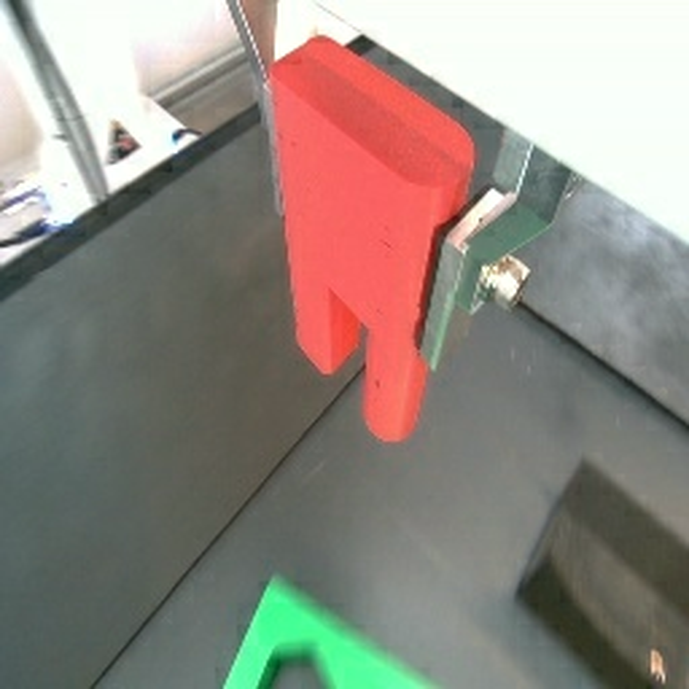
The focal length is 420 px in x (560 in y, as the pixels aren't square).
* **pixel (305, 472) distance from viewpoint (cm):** 40.0
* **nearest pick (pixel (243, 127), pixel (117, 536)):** pixel (117, 536)
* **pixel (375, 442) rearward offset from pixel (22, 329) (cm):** 12.9
